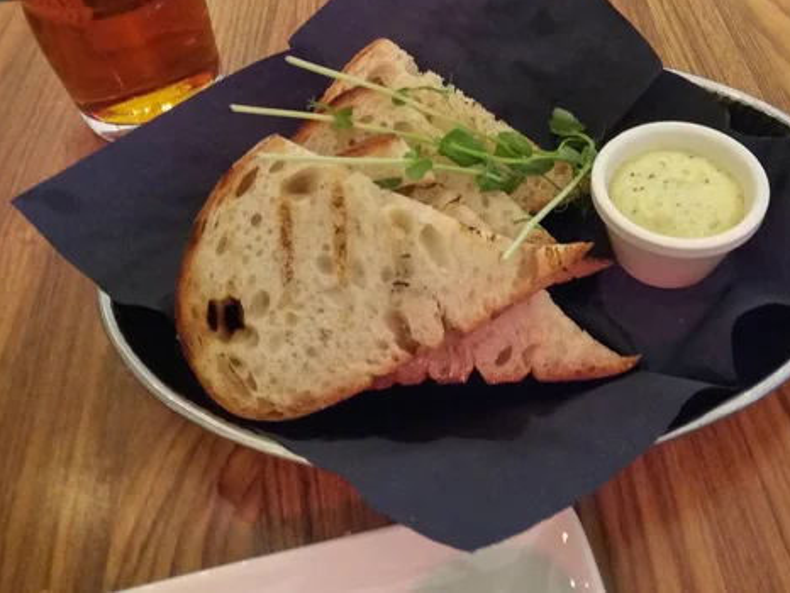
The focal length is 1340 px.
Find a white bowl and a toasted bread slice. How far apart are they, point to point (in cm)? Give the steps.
White bowl: pixel (668, 248), depth ≈ 46.3 cm
Toasted bread slice: pixel (333, 285), depth ≈ 43.5 cm
Difference across the image ≈ 11.3 cm
Depth difference = 46.3 - 43.5 = 2.8 cm
Distance = sqrt(difference across the image^2 + depth difference^2) = sqrt(11.3^2 + 2.8^2) = 11.6 cm
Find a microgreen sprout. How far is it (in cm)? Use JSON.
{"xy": [455, 148], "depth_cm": 47.4}
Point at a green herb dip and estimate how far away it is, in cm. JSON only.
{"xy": [677, 193], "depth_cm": 49.2}
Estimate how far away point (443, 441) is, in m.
0.424
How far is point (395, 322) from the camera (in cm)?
43.4
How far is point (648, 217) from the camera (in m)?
0.485
